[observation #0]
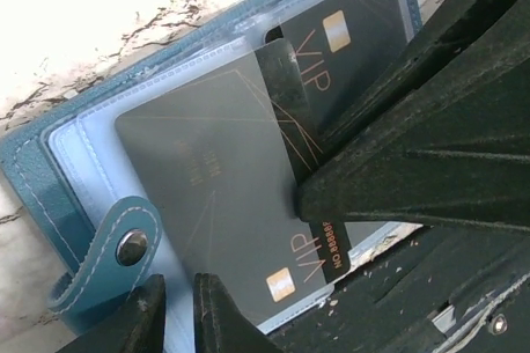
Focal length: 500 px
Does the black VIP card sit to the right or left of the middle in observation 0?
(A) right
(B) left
(A)
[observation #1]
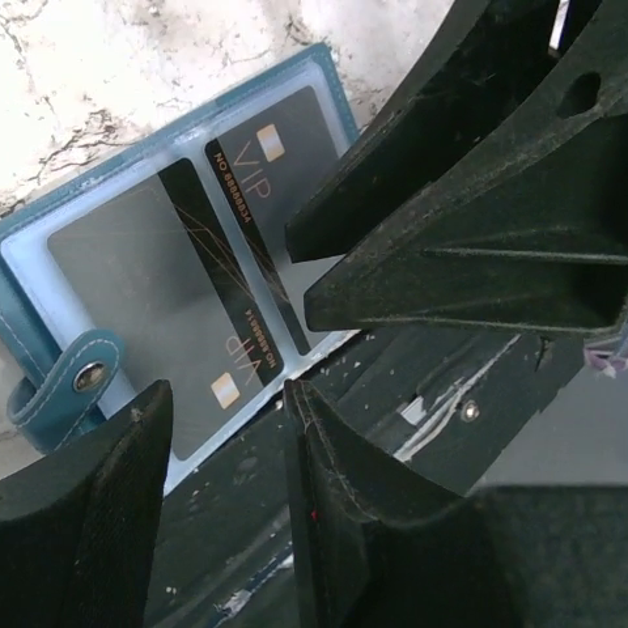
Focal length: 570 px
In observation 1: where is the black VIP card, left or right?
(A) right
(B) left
(B)
